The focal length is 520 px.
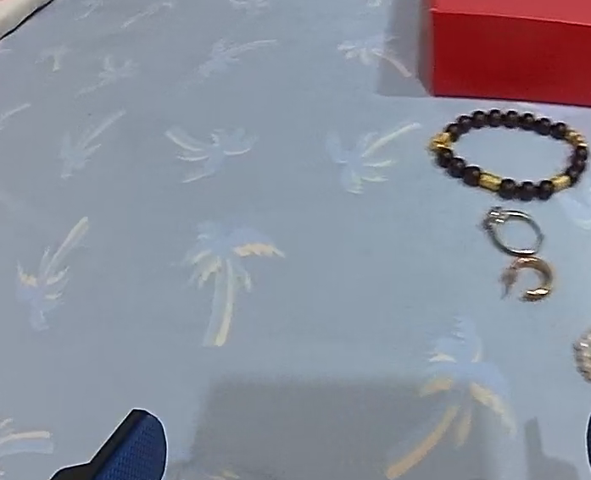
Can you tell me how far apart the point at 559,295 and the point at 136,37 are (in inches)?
13.01

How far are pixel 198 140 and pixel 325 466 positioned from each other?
17.3 centimetres

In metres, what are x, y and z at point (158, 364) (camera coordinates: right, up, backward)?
(-0.051, -0.045, -0.183)

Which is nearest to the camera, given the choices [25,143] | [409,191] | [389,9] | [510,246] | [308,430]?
[308,430]

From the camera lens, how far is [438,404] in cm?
15.6

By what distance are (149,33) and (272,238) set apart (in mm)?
234

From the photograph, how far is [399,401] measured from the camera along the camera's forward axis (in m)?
0.159

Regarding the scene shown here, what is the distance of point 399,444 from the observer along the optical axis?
150 millimetres

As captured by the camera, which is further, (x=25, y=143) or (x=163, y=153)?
(x=25, y=143)

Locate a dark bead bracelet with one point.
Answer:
[509, 152]

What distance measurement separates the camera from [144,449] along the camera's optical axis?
4.05 inches

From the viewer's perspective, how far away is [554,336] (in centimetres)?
16.1

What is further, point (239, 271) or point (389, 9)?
point (389, 9)

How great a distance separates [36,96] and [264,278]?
0.251 m

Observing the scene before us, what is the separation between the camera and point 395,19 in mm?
313

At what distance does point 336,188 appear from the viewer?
0.729 ft

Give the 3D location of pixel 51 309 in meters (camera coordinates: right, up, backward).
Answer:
(-0.107, -0.029, -0.208)

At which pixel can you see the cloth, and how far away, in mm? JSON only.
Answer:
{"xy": [31, 214], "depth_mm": 249}

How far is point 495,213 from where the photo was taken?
0.195m
